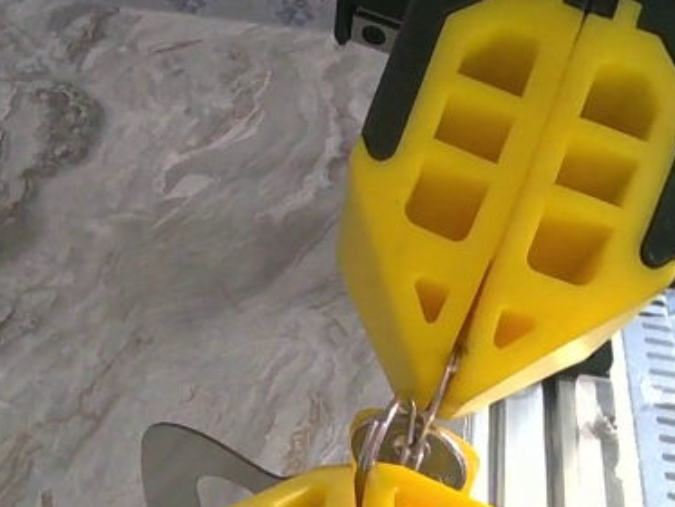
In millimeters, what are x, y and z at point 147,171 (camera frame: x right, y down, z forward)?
(-136, -59, 508)

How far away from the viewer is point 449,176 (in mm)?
107

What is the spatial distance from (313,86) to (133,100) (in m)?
0.15

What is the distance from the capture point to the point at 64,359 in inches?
15.67

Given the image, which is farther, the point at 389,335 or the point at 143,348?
the point at 143,348

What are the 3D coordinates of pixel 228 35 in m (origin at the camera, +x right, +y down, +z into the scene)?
(-0.098, -0.197, 0.638)

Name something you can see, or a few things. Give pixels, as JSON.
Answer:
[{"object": "silver key", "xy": [431, 455]}]

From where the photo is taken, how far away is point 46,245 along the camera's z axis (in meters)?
0.46

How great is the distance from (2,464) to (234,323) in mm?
140

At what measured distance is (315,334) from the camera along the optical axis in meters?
0.42

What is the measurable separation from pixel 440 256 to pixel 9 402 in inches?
13.45

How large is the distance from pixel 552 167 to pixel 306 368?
1.017 ft

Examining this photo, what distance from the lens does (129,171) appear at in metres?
0.51

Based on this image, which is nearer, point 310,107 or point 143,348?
point 143,348

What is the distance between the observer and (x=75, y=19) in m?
0.65

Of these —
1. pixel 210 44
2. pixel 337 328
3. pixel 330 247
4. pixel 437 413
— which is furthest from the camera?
pixel 210 44

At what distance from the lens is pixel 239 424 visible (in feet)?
1.23

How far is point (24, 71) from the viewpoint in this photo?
0.59 m
